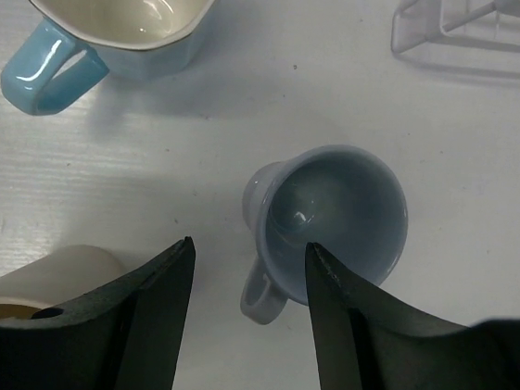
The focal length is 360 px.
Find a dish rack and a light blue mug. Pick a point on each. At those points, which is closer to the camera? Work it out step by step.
Dish rack: pixel (489, 9), depth ≈ 19.8 cm
Light blue mug: pixel (333, 196), depth ≈ 23.8 cm
Compare the depths: 19.8 < 23.8
Closer to the camera: dish rack
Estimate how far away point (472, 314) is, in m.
0.34
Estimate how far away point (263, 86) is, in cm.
26.4
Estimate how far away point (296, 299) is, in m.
0.19
